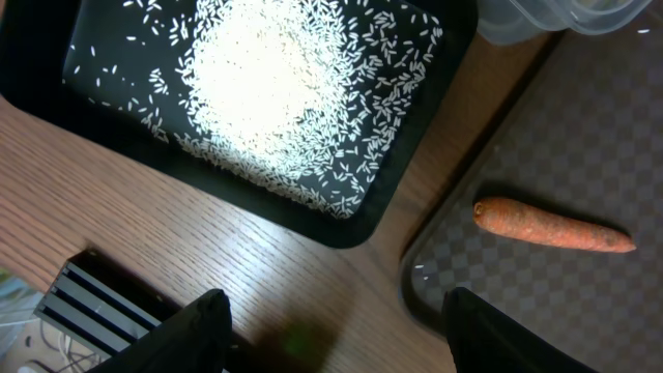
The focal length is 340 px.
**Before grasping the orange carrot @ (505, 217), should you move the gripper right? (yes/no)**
Yes

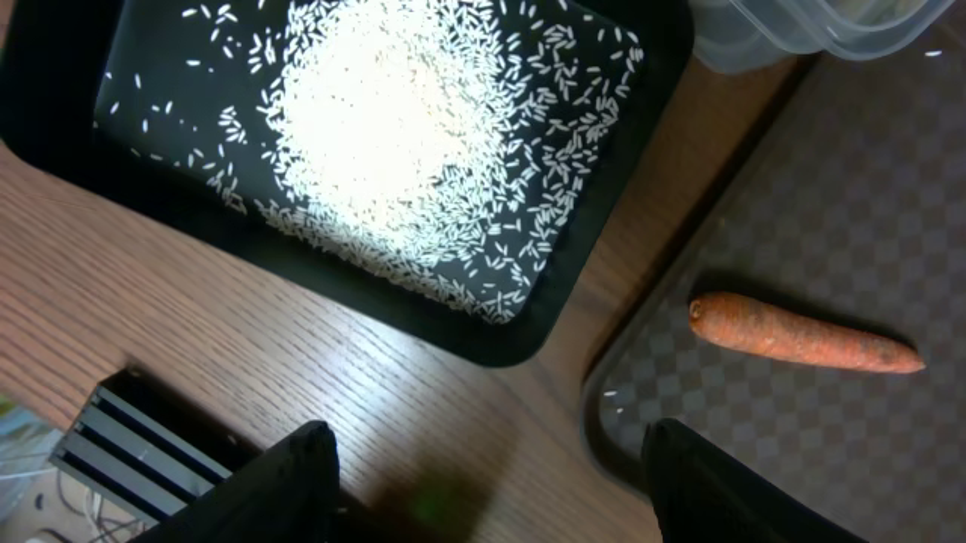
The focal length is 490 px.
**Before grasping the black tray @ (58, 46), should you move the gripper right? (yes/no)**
No

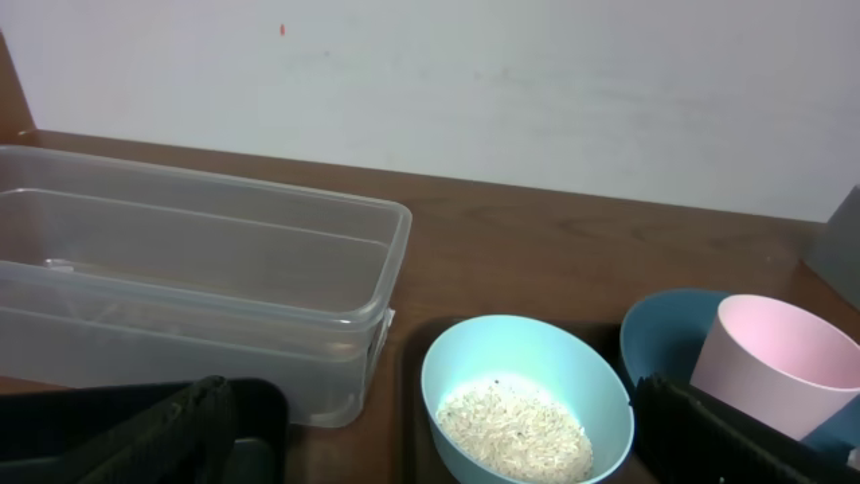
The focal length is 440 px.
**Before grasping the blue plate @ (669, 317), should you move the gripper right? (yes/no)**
Yes

